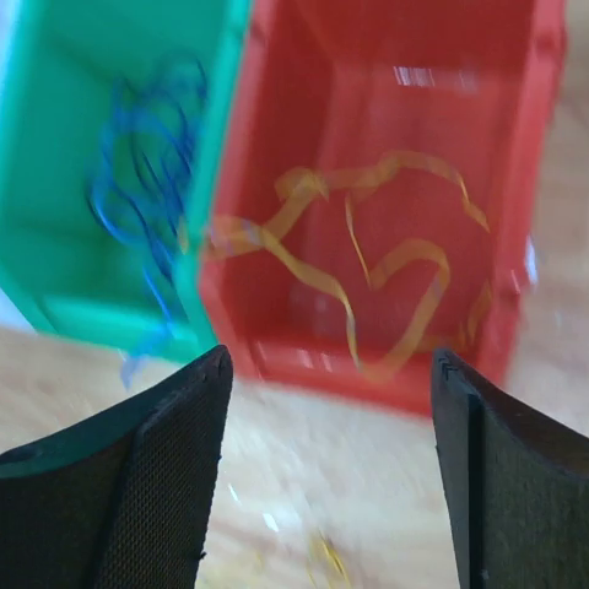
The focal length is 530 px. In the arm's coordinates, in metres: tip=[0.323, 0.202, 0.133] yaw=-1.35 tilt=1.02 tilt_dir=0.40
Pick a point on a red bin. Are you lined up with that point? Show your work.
Red bin: at (382, 79)
Going straight down, the gripper lands at: (389, 360)
Gap right in the image ≈ -0.011 m
Gap up in the image ≈ 0.145 m
Image right, in the arm's axes = (cos(yaw), sin(yaw)) = (cos(-1.35), sin(-1.35)) = (0.219, -0.976)
Image up, in the arm's axes = (-sin(yaw), cos(yaw)) = (0.976, 0.219)
Move = gap right * image right + gap up * image up = -0.011 * (0.219, -0.976) + 0.145 * (0.976, 0.219) = (0.139, 0.042) m
Target = tip + move = (0.323, 0.202) + (0.139, 0.042) = (0.462, 0.244) m
Distance to move = sqrt(0.139^2 + 0.042^2) = 0.145 m
Lined up (within 0.02 m)? 0.145 >= 0.02, so no
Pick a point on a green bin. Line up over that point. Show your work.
Green bin: at (88, 43)
Going straight down, the gripper lands at: (389, 360)
Gap right in the image ≈ -0.156 m
Gap up in the image ≈ 0.161 m
Image right, in the arm's axes = (cos(yaw), sin(yaw)) = (cos(-1.35), sin(-1.35)) = (0.219, -0.976)
Image up, in the arm's axes = (-sin(yaw), cos(yaw)) = (0.976, 0.219)
Move = gap right * image right + gap up * image up = -0.156 * (0.219, -0.976) + 0.161 * (0.976, 0.219) = (0.123, 0.188) m
Target = tip + move = (0.323, 0.202) + (0.123, 0.188) = (0.446, 0.390) m
Distance to move = sqrt(0.123^2 + 0.188^2) = 0.225 m
Already lined up (within 0.02 m)? 0.225 >= 0.02, so no
